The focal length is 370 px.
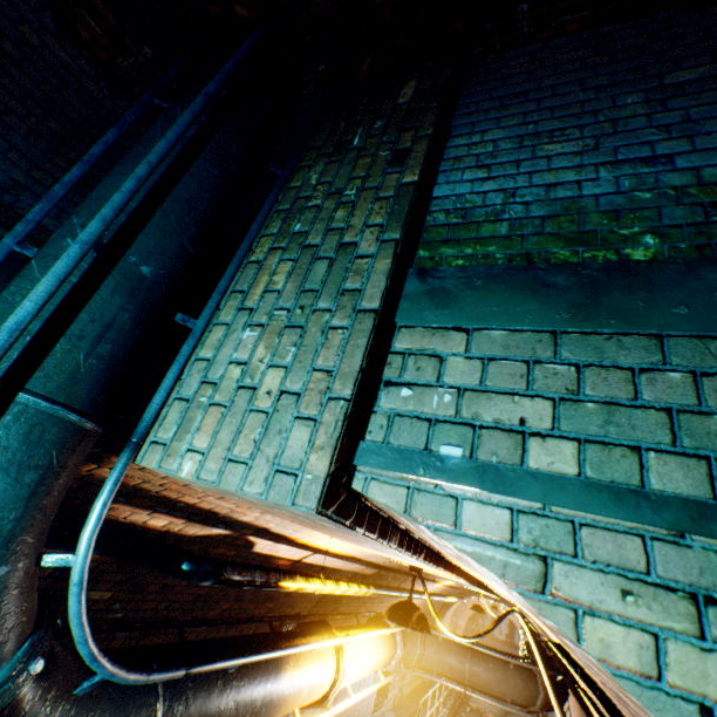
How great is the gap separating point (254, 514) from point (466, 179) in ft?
8.40

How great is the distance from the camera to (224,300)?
64.7 inches

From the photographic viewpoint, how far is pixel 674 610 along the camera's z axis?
2.54 ft

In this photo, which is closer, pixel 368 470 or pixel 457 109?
pixel 368 470

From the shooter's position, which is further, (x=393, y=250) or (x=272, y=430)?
(x=393, y=250)

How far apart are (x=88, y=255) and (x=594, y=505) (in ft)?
5.43

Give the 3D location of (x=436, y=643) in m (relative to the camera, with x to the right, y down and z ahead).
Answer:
(1.08, 3.96, 5.18)

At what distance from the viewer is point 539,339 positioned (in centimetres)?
119

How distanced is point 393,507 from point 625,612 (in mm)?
555

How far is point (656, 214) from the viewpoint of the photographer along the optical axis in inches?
50.5

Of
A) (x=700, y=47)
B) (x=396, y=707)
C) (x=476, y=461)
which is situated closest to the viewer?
(x=476, y=461)

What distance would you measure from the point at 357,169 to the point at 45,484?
1750 mm

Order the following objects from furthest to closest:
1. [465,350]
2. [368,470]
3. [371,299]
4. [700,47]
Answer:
[700,47] → [371,299] → [465,350] → [368,470]

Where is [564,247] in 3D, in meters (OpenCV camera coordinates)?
(0.73, -0.39, 1.34)

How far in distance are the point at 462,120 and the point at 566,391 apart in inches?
63.4

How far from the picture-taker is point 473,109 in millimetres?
1977

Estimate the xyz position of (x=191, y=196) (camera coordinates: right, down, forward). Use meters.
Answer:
(-0.67, -0.65, 1.51)

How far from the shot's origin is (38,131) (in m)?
2.57

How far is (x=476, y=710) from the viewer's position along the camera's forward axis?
16974 millimetres

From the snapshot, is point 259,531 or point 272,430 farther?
point 259,531

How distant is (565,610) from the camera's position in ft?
2.73

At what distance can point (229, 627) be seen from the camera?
14.1 feet

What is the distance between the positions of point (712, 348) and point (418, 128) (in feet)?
5.02
